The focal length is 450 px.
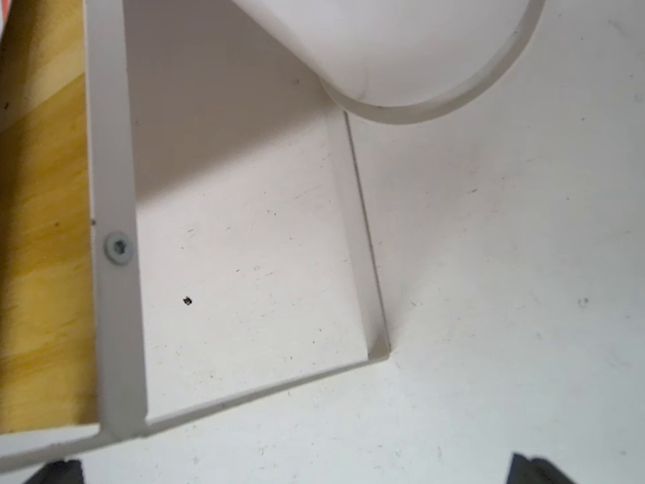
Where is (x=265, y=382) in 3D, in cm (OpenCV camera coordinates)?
(-3.4, 7.6, 26.6)

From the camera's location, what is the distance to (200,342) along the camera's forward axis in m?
0.29

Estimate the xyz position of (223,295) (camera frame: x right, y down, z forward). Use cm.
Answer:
(-6.4, 3.2, 28.8)

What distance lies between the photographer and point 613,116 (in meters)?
0.20

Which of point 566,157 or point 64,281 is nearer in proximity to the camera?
point 64,281

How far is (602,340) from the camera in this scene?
0.636ft

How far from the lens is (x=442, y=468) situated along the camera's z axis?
217 millimetres

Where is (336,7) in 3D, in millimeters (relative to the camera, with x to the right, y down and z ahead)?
(4, -64, 130)

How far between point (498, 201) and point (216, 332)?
0.18 metres

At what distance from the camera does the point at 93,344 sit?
9.7 cm

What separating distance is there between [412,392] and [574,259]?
92mm

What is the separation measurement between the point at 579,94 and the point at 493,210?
0.196ft

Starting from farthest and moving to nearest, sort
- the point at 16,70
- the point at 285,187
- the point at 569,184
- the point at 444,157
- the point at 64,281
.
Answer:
the point at 285,187, the point at 444,157, the point at 569,184, the point at 16,70, the point at 64,281

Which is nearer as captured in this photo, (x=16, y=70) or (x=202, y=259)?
(x=16, y=70)

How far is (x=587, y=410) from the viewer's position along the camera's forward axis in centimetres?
19.4

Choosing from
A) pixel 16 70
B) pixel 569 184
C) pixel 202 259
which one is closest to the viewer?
pixel 16 70

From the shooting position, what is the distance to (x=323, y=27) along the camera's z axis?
0.461 ft

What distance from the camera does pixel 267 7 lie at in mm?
135

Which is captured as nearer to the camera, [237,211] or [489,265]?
[489,265]

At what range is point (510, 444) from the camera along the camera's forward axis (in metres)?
0.20

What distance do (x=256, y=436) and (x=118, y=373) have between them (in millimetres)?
183

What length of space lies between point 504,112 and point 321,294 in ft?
0.42

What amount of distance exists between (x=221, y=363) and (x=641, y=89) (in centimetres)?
25.2
